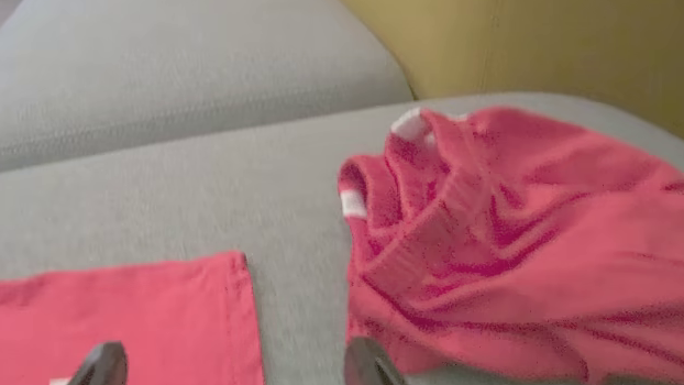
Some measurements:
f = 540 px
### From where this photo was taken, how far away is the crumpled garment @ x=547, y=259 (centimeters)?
~22.0 centimeters

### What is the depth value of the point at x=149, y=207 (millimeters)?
~315 millimeters

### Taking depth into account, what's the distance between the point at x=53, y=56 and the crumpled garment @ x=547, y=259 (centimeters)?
~62.0 centimeters

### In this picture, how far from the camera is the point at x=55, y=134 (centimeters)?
~52.8 centimeters

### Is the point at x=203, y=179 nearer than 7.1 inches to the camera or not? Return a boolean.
False

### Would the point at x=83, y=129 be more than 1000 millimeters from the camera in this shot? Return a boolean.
False

